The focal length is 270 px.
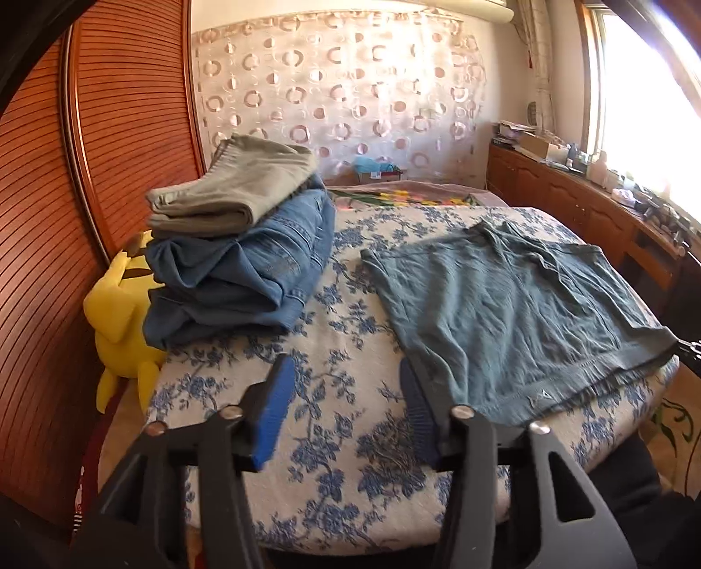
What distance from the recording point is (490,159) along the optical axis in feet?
6.32

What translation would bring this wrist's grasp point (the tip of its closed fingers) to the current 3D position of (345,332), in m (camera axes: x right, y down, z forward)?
(-0.002, 0.005, 0.122)

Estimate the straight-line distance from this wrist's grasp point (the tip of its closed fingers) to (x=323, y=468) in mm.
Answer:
90

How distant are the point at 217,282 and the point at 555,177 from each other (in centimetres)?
189.6

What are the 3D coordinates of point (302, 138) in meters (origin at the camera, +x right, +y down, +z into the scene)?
(-0.354, -1.171, 1.815)

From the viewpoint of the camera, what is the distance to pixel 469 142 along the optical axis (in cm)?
184.5

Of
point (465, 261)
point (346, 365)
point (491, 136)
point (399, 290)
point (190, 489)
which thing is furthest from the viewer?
point (491, 136)

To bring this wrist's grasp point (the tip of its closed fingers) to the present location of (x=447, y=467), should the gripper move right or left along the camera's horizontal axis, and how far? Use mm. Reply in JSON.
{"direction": "right", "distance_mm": 28}

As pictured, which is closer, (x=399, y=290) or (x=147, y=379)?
(x=399, y=290)

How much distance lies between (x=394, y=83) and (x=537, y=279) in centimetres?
202.2

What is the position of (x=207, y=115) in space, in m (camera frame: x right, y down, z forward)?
(-1.117, -1.386, 1.573)

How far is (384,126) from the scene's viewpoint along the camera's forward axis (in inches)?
71.16

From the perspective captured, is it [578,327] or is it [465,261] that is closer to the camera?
[578,327]

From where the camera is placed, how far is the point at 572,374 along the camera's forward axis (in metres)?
0.18

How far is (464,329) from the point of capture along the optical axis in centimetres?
23.6

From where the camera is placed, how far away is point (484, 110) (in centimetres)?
166.2

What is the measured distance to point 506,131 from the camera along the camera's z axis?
1.63 m

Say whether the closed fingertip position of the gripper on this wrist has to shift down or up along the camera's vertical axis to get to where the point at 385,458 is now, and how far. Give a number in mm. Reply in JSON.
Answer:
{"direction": "down", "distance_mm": 80}

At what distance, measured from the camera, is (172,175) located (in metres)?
0.82

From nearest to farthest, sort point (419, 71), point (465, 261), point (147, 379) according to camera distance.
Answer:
1. point (465, 261)
2. point (147, 379)
3. point (419, 71)

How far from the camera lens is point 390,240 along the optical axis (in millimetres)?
387

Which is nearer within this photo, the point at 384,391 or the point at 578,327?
the point at 384,391

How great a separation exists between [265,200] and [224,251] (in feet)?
0.17

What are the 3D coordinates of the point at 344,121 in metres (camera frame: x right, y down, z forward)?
(-0.033, -1.295, 1.762)

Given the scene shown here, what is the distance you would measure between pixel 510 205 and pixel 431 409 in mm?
2258

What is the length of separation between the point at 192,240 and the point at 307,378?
149 millimetres

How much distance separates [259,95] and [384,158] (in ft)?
3.66
